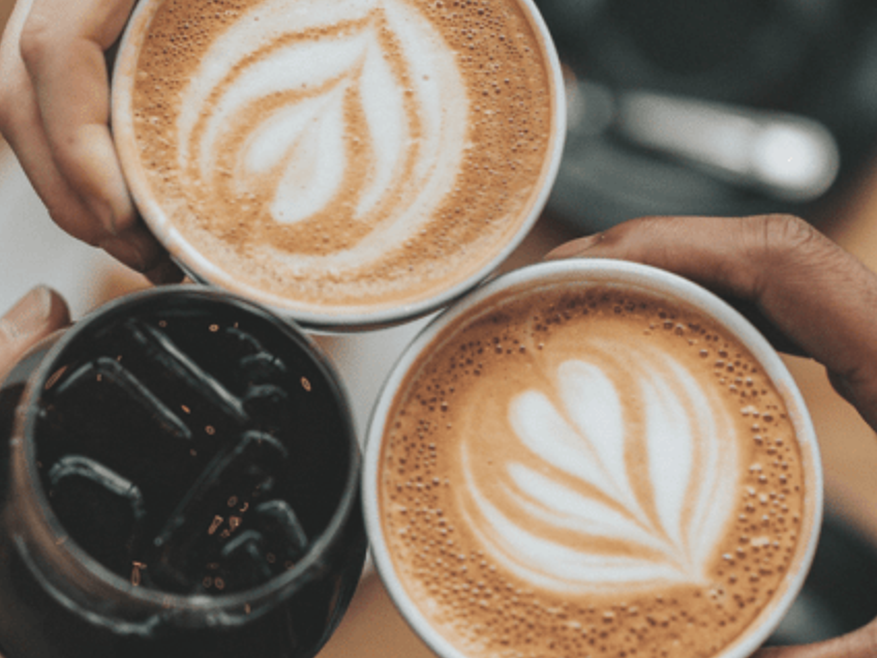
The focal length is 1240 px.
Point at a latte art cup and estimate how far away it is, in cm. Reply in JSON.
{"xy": [553, 445], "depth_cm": 27.7}
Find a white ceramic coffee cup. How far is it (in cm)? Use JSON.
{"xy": [677, 296], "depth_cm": 28.1}
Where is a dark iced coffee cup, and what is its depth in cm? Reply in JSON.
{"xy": [164, 507], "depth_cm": 23.5}
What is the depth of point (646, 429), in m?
0.279
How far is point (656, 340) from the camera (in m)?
0.283
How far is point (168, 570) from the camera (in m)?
0.231
